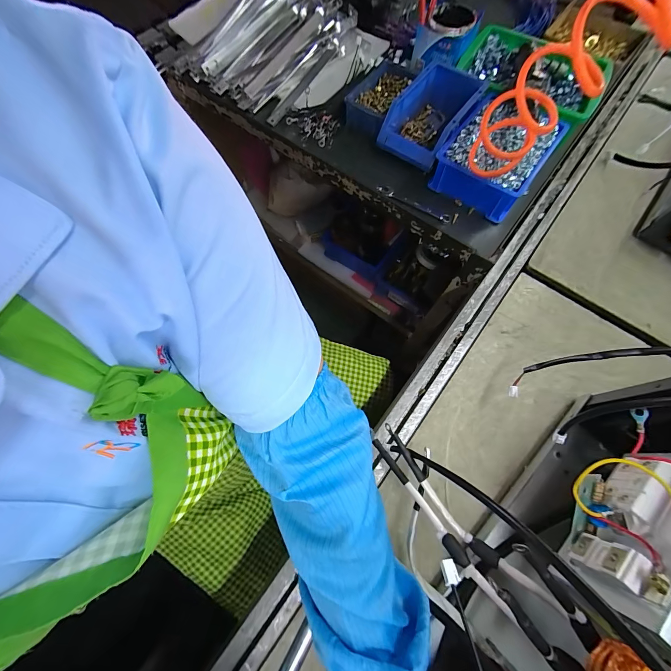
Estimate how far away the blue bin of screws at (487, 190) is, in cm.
51.3
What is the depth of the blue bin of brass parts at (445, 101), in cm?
55.0
